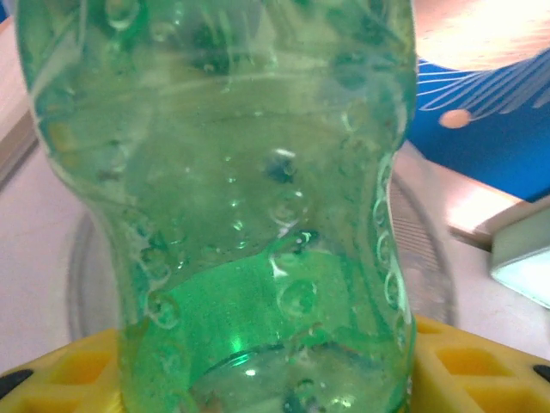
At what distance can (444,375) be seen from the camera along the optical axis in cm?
6.3

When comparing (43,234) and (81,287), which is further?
(43,234)

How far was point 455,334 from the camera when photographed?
7.7 centimetres

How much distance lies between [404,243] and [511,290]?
489 mm

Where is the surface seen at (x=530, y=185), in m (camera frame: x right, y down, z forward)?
(0.406, -0.033, 0.532)

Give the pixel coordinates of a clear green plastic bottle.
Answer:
[249, 198]

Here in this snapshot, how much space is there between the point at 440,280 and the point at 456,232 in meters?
0.46

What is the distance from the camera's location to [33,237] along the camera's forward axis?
444 millimetres

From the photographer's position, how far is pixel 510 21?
34.7 centimetres

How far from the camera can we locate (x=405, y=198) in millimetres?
304

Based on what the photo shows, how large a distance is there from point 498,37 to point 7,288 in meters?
0.64

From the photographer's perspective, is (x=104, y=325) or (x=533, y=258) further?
(x=533, y=258)

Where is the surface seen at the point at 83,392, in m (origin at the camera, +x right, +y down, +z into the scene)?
(-0.033, 0.033, 0.058)

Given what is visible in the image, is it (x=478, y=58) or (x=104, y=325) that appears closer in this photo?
(x=104, y=325)

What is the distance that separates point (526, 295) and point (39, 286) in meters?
0.80

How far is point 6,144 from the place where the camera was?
1.606 ft

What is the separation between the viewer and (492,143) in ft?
1.58

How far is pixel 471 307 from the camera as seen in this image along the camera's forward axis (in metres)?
0.59
